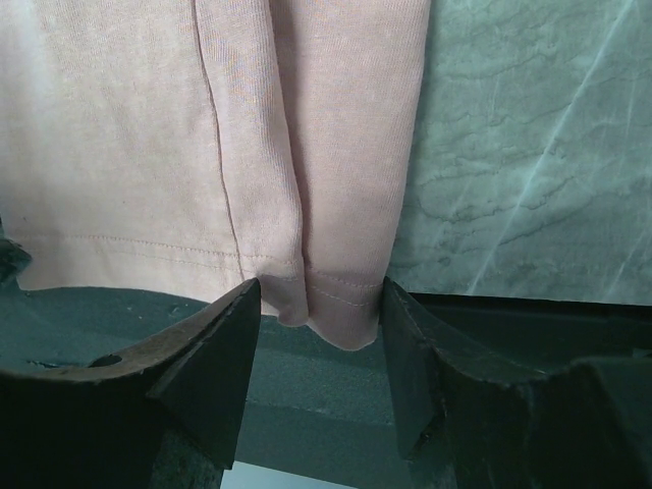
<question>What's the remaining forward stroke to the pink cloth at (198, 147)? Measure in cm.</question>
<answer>About 3.2 cm</answer>
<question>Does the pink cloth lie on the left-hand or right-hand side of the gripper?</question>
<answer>Left</answer>
